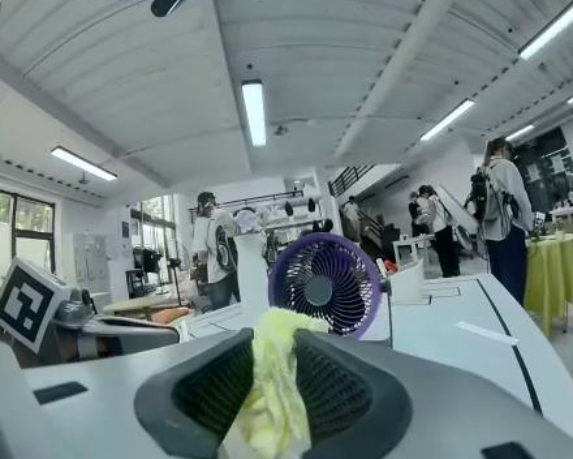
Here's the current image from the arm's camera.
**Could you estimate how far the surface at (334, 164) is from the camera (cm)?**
428.2 centimetres.

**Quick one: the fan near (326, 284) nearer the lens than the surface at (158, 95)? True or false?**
True.

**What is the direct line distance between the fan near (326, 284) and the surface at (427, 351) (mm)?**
188 millimetres.

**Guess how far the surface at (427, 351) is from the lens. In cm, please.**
22.3 centimetres.

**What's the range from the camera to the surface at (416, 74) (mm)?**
2039 millimetres.

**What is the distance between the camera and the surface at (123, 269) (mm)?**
3803 millimetres.

